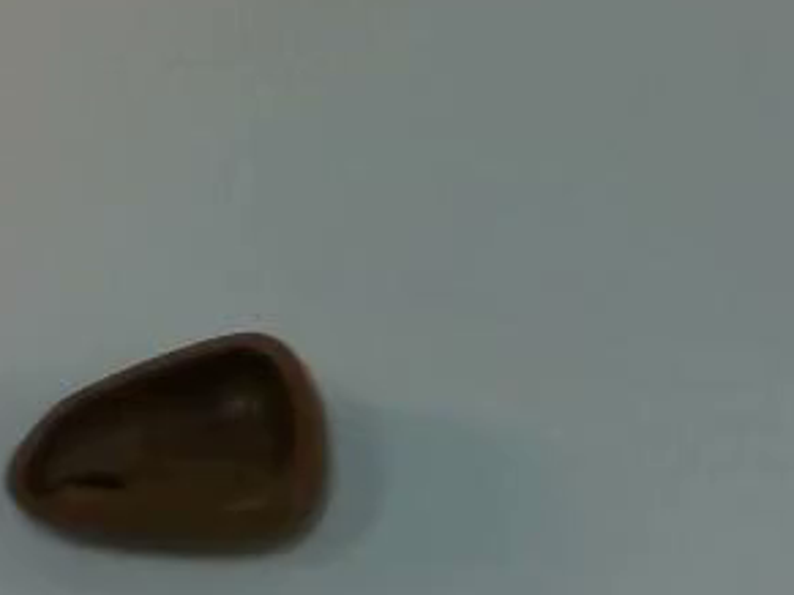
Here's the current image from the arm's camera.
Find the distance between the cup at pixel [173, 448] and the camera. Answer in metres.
0.506 metres.
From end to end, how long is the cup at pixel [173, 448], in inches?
3.7 inches.
